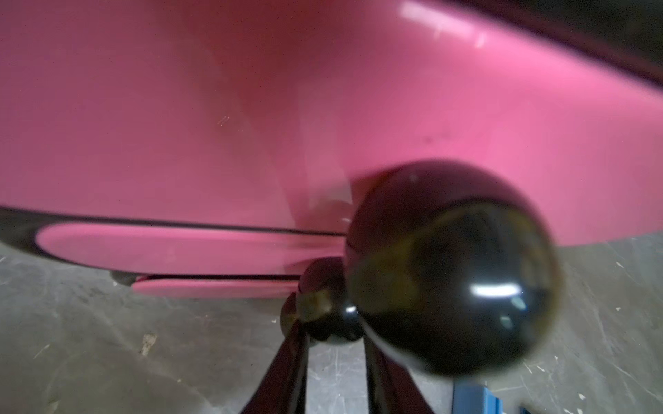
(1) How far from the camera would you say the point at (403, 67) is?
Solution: Its depth is about 3.5 cm.
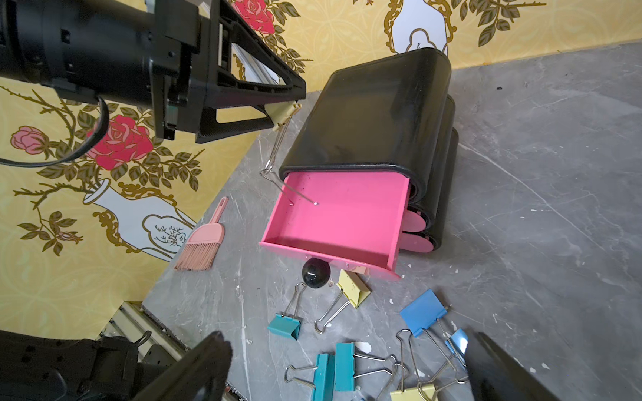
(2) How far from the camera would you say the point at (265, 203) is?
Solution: Its depth is about 60.7 cm.
